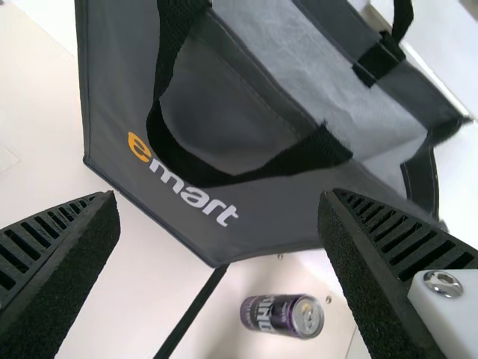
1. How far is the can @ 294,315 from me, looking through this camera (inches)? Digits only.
15.4
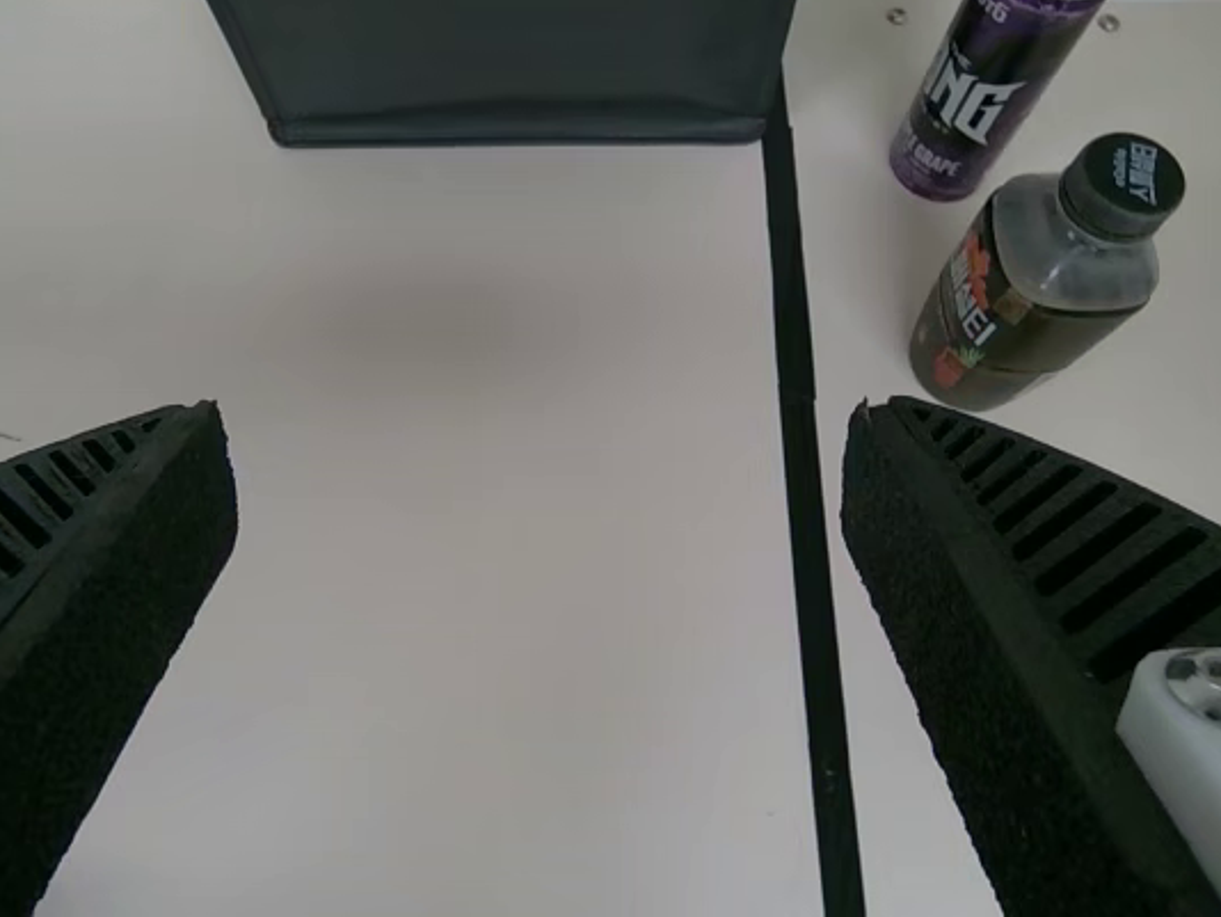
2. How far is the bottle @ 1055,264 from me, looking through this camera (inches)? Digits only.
14.0
